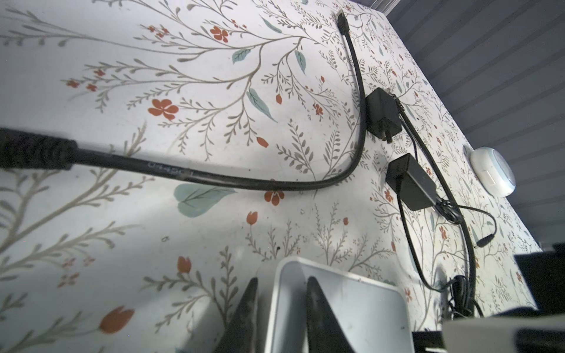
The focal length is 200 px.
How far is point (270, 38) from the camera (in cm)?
20.3
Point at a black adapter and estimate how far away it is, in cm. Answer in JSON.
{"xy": [383, 120], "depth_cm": 22.7}
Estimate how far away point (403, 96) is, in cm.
36.6
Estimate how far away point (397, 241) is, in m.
0.19
